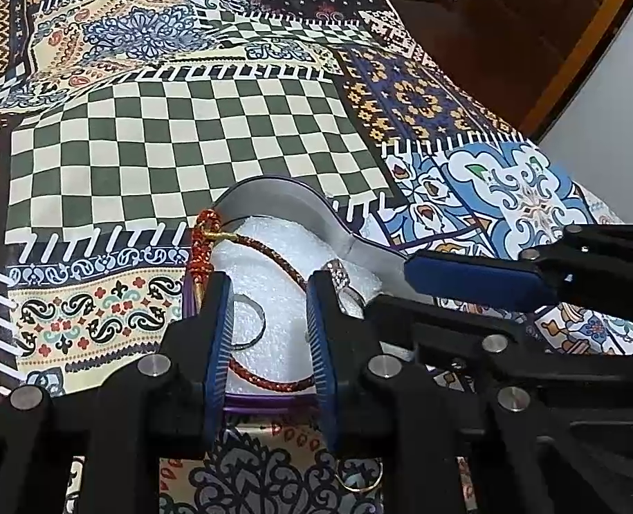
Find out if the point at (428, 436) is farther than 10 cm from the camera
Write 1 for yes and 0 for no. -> 0
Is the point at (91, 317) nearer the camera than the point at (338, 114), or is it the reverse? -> point at (91, 317)
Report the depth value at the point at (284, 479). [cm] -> 14.0
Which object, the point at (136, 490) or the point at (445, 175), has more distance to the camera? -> point at (445, 175)
